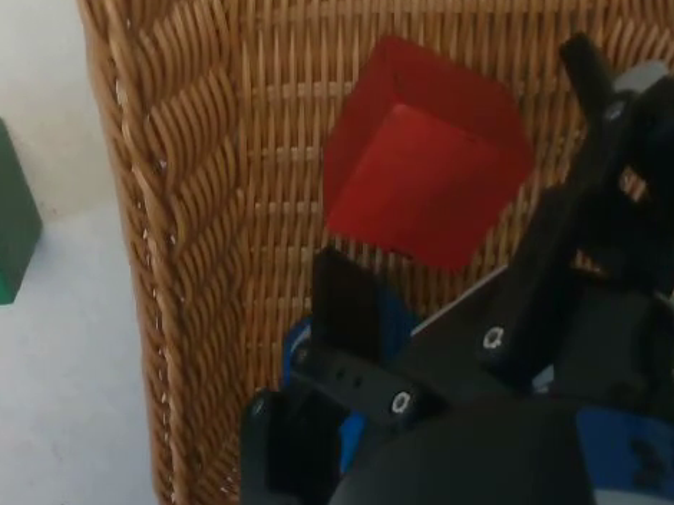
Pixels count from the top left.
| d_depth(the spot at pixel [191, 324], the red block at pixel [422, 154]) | 6cm |
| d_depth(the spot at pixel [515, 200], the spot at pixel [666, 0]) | 6cm |
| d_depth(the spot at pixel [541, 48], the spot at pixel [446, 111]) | 4cm |
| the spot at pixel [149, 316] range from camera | 31cm |
